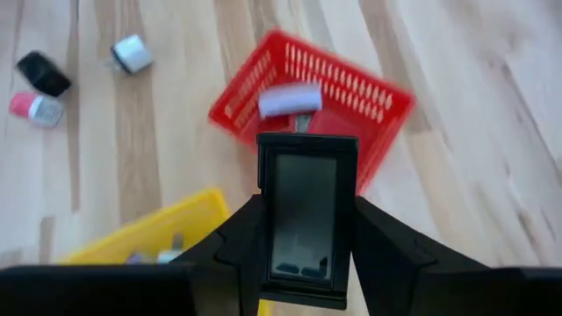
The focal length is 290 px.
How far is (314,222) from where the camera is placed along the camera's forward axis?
106mm

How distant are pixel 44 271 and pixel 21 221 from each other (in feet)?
1.237

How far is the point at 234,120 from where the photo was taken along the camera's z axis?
0.949 feet

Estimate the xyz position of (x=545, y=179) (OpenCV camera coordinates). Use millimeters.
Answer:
(259, 19, 277)

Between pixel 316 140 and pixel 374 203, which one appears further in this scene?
pixel 374 203

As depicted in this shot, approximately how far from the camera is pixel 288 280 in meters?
0.111

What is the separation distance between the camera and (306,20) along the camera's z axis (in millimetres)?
348

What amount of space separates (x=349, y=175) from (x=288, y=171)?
0.073 ft

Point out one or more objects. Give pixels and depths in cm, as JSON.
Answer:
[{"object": "dark flat rectangle", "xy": [305, 215], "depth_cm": 10.7}]

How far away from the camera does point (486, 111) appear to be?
30.0 cm

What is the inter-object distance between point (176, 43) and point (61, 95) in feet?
0.506

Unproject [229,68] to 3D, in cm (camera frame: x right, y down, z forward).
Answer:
(-6.1, -10.9, 33.9)

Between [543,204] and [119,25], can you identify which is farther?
[119,25]

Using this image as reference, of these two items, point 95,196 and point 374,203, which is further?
point 95,196

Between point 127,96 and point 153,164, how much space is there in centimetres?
9.6

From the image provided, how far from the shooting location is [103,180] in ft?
1.032

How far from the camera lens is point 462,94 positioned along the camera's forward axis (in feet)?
1.007

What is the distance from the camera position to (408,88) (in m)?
0.314
